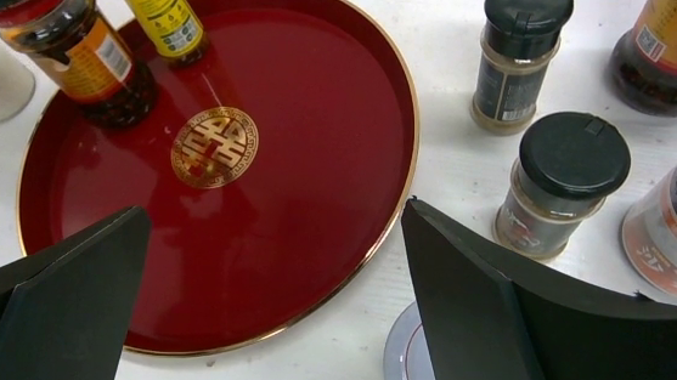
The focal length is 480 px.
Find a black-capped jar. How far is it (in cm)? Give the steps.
Position in the image: (529, 5)
Endpoints: (481, 38), (548, 63)
Apparent size = sqrt((548 - 481)^2 + (63 - 38)^2) = 72 px
True size ≈ 3.7 cm
Depth = focal length * true size / apparent size = 480 * 3.7 / 72 = 24.7 cm
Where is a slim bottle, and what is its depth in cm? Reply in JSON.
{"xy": [164, 15], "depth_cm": 36.0}
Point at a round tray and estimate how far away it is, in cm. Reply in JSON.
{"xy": [300, 105], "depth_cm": 36.1}
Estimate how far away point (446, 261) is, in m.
0.11
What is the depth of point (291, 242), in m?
0.31
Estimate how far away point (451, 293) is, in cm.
10.5
